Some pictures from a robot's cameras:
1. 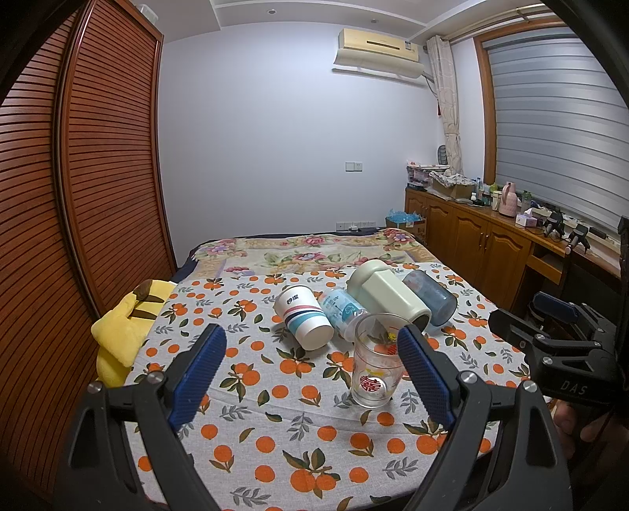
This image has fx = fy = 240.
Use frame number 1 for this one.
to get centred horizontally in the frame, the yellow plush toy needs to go right.
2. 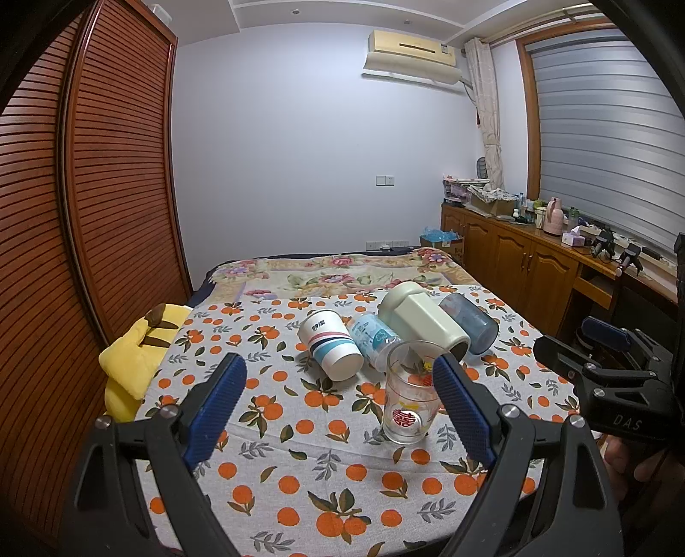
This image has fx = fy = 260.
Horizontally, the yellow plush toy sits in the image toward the left.
